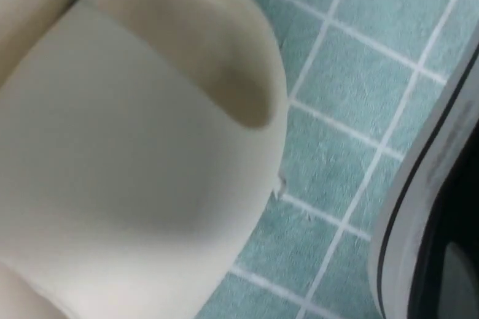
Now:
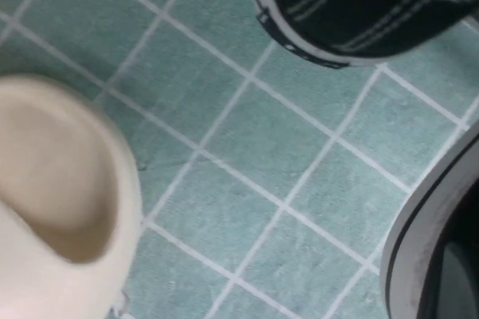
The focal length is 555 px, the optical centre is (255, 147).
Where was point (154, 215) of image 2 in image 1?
[295, 92]
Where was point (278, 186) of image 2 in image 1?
[410, 48]
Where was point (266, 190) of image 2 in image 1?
[399, 53]
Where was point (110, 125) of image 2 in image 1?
out of view
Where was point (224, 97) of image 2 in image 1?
out of view
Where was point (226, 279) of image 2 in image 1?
[374, 149]
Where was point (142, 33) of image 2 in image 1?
out of view
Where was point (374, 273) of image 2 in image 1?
out of view
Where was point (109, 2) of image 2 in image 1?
out of view
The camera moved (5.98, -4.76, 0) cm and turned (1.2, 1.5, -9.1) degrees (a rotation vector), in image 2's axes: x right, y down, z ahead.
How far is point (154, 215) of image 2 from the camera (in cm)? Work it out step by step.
Match in image 1: (295, 92)
Lens distortion: small
Without the rotation = (295, 92) rotated by (-1.2, -1.5, 9.1) degrees = (288, 110)
Shift in x = 288 - 154 = 134 px
Pixels from centre = 288 - 255 = 33 px
Depth = (focal length * move right - pixels from centre * move ahead) / shift = (555 * 5.98 - 33 * 0) / 134 = (3318.9 - 0) / 134 = 3318.9 / 134 = 24.8 cm
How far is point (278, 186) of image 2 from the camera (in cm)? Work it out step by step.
Match in image 1: (410, 48)
Lens distortion: small
Without the rotation = (410, 48) rotated by (-1.2, -1.5, 9.1) degrees = (407, 85)
Shift in x = 407 - 278 = 129 px
Pixels from centre = 407 - 255 = 152 px
Depth = (focal length * move right - pixels from centre * move ahead) / shift = (555 * 5.98 - 152 * 0) / 129 = (3318.9 - 0) / 129 = 3318.9 / 129 = 25.7 cm
